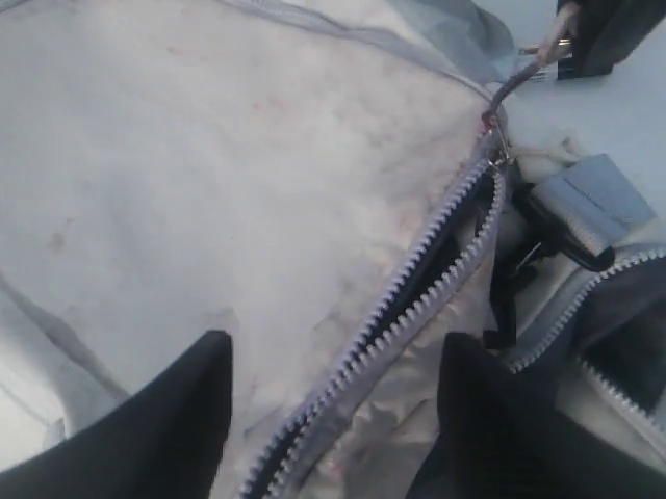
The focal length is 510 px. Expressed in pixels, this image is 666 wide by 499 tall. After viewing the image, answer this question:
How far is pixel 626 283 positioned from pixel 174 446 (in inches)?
7.94

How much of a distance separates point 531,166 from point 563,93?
11.4 cm

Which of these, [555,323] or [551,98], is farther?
[551,98]

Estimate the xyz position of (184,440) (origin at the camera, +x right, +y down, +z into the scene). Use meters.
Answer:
(-0.023, 0.034, 0.083)

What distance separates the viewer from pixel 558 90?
33.4 centimetres

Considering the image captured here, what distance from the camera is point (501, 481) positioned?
0.268ft

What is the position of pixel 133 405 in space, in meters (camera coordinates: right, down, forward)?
(-0.031, 0.029, 0.082)

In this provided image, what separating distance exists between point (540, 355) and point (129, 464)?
0.183 m

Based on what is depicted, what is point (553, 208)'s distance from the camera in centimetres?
23.2

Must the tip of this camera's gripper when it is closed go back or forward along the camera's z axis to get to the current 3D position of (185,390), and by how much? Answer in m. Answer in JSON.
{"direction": "back", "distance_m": 0.034}

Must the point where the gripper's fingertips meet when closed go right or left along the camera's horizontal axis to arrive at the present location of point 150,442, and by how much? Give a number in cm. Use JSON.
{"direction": "left", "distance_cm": 2.6}

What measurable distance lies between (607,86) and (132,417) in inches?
13.55

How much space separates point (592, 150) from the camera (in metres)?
0.313

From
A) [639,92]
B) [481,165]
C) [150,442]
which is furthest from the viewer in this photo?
[639,92]

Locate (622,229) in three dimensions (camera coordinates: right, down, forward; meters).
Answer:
(0.129, 0.001, 0.228)

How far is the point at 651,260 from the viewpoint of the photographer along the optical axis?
8.60 inches

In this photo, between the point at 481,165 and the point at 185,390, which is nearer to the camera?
the point at 185,390

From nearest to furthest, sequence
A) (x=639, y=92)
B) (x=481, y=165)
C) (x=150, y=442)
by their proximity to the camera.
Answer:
(x=150, y=442), (x=481, y=165), (x=639, y=92)

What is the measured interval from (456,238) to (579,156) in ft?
0.356

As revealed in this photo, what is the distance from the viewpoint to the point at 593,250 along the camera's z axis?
0.721 ft

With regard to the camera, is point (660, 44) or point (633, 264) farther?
point (660, 44)

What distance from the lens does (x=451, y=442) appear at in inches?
4.23

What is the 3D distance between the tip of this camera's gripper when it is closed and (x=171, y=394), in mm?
45

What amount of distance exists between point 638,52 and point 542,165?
0.495 feet

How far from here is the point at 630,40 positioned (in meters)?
0.188

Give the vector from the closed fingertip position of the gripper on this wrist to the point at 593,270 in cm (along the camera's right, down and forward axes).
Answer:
(10.8, -1.3, 9.7)

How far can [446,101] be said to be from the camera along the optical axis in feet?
0.769
